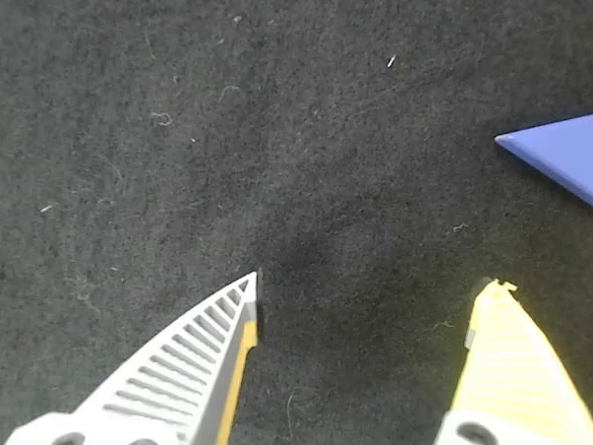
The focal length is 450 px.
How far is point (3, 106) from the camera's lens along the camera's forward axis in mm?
136

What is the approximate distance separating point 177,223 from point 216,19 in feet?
0.207

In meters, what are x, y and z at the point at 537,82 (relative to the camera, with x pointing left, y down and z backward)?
(-0.071, -0.042, -0.134)

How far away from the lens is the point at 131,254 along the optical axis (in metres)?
0.138

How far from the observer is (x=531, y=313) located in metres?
0.138

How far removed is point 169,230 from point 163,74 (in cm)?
4.8

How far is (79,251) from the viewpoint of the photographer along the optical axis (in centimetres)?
13.8

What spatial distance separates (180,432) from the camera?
76 millimetres

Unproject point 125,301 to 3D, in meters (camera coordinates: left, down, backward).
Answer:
(0.053, 0.025, -0.139)

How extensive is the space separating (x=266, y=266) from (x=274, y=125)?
0.142 ft

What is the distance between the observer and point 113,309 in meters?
0.139

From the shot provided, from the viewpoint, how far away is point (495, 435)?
0.231ft

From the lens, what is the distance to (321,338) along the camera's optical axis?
13.9 cm

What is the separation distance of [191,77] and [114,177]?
0.039m

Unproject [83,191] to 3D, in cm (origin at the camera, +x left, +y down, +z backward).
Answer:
(6.6, -1.0, -13.7)

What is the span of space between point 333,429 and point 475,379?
6.4 centimetres

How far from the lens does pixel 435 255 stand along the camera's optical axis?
13.8cm

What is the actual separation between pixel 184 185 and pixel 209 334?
0.054m
